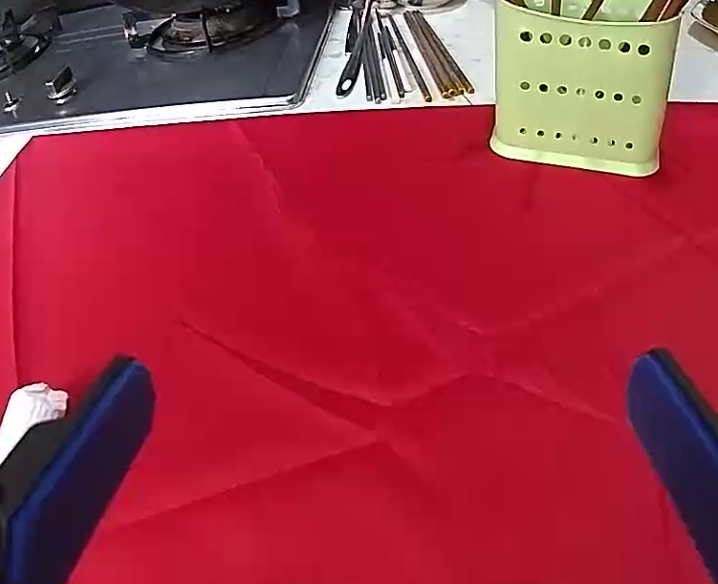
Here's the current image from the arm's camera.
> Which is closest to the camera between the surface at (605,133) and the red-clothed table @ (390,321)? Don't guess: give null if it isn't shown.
the red-clothed table @ (390,321)
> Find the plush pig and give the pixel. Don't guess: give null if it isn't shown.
null
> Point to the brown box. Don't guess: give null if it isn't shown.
null
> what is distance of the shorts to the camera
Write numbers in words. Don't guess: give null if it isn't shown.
null
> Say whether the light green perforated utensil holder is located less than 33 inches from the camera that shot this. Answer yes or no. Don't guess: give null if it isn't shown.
yes
